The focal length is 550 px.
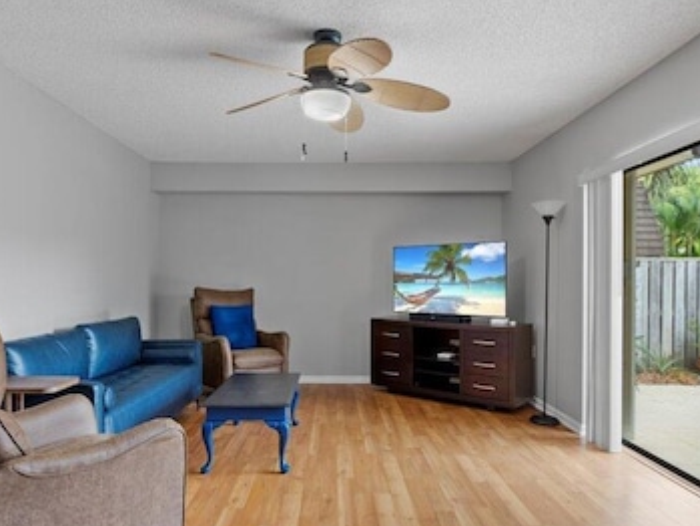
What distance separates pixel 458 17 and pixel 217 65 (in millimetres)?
1392

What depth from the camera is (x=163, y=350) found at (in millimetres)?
4521

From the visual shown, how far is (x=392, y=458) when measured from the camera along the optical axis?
11.3 feet

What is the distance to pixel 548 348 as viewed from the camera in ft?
16.0

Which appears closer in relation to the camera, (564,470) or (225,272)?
(564,470)

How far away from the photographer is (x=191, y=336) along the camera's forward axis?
599cm

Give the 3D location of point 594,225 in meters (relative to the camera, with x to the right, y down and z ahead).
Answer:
(1.71, -0.25, 3.97)

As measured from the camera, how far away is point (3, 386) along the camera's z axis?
1496mm

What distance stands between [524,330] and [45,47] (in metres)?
4.20

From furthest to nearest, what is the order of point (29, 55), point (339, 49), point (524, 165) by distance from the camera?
point (524, 165)
point (29, 55)
point (339, 49)

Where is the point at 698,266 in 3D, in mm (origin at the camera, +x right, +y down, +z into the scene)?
(1899, 22, 3107)

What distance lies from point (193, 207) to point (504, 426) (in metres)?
3.92

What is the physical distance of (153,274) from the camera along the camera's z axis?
19.4ft

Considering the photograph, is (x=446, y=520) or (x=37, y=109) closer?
(x=446, y=520)

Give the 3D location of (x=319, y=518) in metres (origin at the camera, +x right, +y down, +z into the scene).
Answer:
(-0.15, 1.19, 2.53)

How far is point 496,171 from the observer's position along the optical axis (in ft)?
19.3

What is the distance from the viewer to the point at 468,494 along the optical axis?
2.88 metres

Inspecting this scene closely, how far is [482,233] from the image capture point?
6.25 m

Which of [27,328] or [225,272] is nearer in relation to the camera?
[27,328]

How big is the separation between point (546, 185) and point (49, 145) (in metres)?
3.96

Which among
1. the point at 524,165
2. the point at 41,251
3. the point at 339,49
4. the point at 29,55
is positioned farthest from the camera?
the point at 524,165

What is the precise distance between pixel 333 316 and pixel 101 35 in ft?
12.9

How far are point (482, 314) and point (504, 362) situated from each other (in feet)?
1.89
